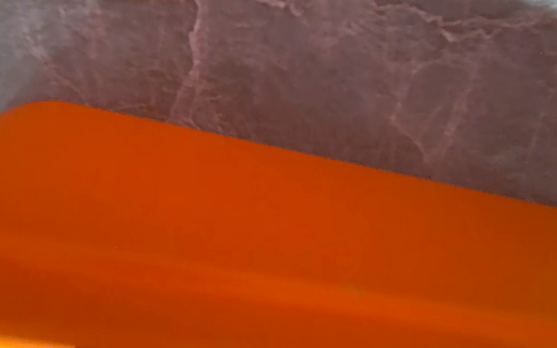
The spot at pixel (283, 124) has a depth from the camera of 8.9 cm.
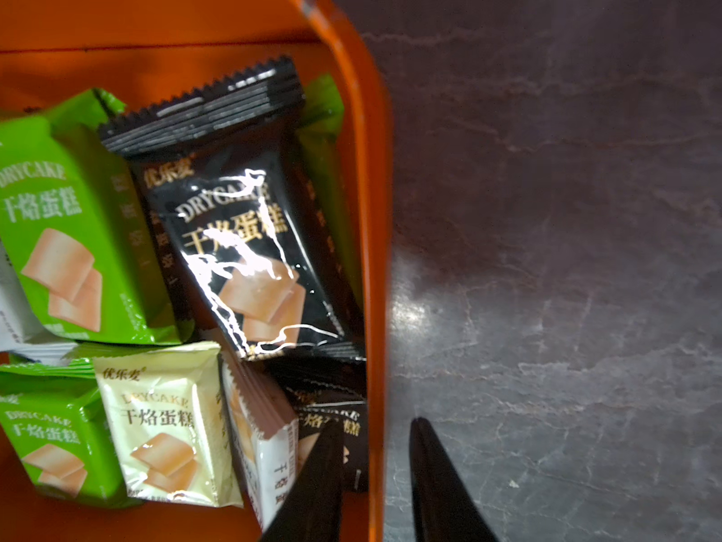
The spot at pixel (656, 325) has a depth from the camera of 11.4 cm.
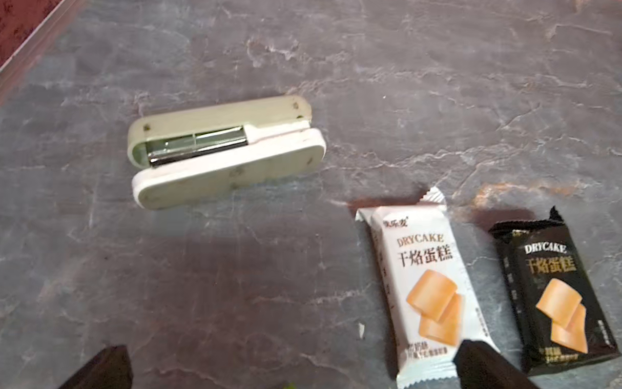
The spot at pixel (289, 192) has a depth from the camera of 20.4 cm.
